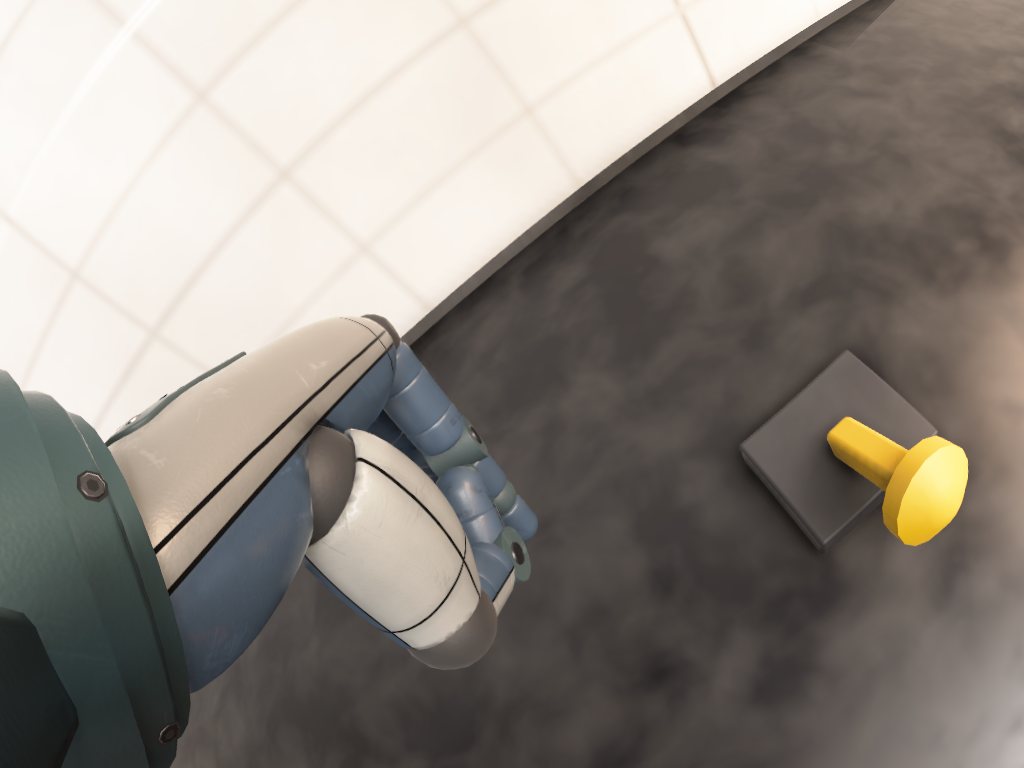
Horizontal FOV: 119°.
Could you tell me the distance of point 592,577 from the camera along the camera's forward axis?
223mm

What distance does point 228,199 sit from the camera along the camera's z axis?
28.1cm

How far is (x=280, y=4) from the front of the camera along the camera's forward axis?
0.708ft

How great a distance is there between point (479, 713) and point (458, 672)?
1.06 inches

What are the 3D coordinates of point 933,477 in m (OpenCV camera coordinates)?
(0.126, 0.028, 0.107)

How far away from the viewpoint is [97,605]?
3.3cm

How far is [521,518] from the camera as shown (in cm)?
16.1

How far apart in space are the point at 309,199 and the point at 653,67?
0.280 m

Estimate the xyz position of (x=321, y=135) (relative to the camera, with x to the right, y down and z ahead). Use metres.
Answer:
(-0.126, -0.165, 0.281)

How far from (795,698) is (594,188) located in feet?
1.485

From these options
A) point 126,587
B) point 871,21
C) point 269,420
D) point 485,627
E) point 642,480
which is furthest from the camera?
point 871,21

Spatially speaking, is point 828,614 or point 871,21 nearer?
point 828,614

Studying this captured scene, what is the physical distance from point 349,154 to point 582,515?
0.890 feet

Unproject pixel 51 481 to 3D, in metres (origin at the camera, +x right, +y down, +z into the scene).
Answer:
(-0.045, 0.009, 0.032)

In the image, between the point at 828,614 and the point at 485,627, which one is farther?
the point at 828,614

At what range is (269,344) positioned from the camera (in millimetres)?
93

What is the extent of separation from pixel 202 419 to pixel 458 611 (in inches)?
2.37

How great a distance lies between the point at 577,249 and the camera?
363 millimetres

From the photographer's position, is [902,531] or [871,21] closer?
[902,531]

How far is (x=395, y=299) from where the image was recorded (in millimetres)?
377

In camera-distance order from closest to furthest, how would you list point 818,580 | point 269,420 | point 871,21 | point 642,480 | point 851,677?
point 269,420 < point 851,677 < point 818,580 < point 642,480 < point 871,21

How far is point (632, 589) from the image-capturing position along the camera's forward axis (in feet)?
0.685

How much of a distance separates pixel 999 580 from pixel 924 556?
3.8cm
